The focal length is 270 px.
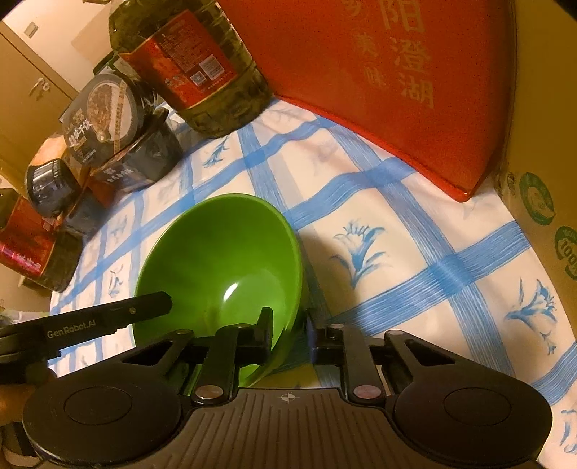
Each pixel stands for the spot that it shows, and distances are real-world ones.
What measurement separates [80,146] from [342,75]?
442 mm

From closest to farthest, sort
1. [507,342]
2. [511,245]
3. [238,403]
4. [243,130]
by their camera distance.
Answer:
[238,403], [507,342], [511,245], [243,130]

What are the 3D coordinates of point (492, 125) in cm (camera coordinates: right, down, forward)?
(13.7, -8.3, 12.7)

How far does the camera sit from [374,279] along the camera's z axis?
0.671 feet

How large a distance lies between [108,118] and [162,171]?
133 mm

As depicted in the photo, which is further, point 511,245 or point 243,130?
point 243,130

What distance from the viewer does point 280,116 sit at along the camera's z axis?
347mm

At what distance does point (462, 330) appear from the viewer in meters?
0.16

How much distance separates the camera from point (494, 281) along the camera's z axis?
0.16 metres

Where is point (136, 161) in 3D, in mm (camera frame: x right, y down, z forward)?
(-238, -139, 362)

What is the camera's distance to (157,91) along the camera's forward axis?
326mm

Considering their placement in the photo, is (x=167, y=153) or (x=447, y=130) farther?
(x=167, y=153)

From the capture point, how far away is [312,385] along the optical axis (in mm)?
189

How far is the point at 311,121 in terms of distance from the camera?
0.31 m

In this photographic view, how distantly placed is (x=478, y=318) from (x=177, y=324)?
22.7 cm

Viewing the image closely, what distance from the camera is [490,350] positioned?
141 mm

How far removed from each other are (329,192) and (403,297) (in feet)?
0.40

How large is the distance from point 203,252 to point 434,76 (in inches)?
8.24

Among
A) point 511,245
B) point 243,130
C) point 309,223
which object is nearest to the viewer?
point 511,245

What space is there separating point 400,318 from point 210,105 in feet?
1.19

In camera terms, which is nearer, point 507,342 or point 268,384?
point 507,342

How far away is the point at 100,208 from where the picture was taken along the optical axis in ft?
1.47

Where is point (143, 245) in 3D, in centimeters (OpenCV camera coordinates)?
(-21.2, -0.6, 35.7)
